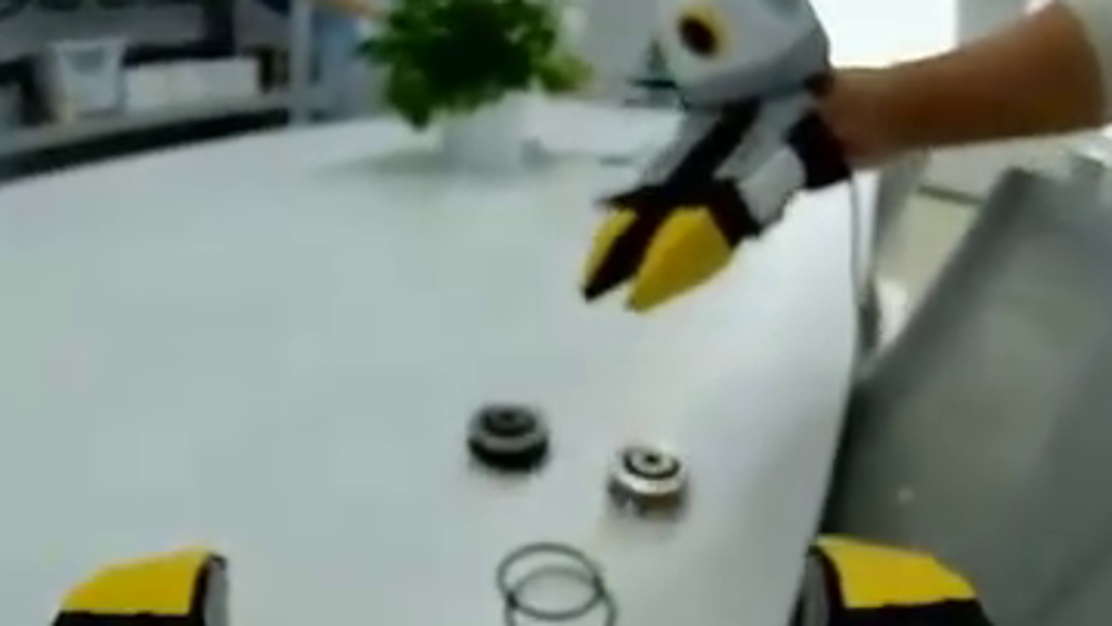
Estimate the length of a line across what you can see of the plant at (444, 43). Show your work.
Actual size ≈ 28.8 cm
Endpoints: (375, 61), (555, 17)
Size in the image = √((555 - 375)² + (61 - 17)²) = 185 px
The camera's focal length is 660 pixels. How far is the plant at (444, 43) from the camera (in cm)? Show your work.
Distance = focal length · actual size / size in the image = 660 · 28.8 / 185 = 102.7 cm
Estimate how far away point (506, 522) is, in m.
0.289
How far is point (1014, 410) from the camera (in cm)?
23.5
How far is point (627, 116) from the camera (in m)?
1.783
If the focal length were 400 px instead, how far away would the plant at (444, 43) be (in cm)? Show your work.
Distance = focal length · actual size / size in the image = 400 · 28.8 / 185 = 62.3 cm
